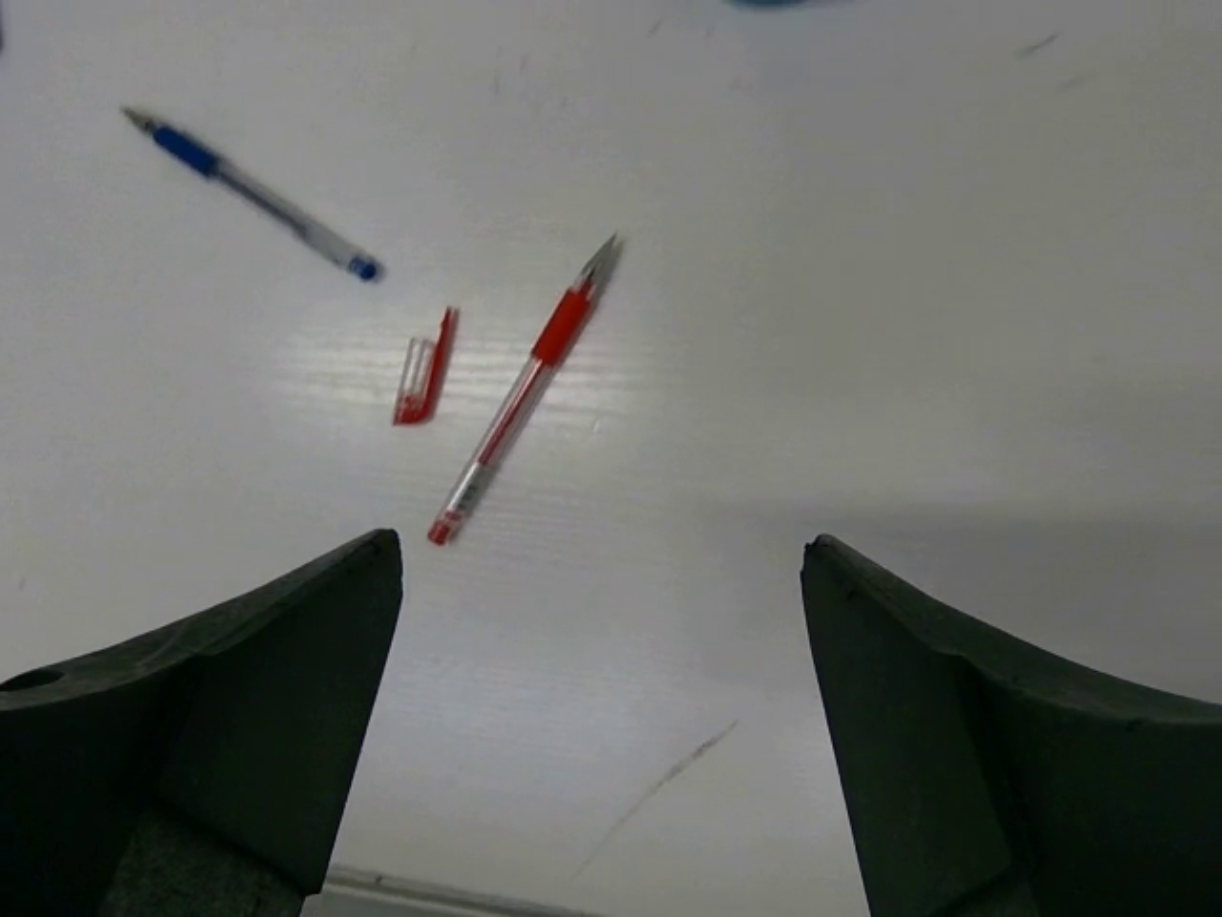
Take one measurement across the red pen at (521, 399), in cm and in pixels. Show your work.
Actual size ~ 13.6 cm
Edge pixels: (438, 542), (616, 237)
Size in pixels = sqrt((616 - 438)**2 + (542 - 237)**2) = 353 px
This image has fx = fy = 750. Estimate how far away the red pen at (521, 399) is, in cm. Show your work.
Depth = focal length * actual size / size in pixels = 750 * 13.6 / 353 = 28.9 cm
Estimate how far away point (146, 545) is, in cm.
33.0
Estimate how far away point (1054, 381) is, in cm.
25.1
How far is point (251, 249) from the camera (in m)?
0.31
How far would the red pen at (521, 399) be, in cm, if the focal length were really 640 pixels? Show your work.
Depth = focal length * actual size / size in pixels = 640 * 13.6 / 353 = 24.7 cm
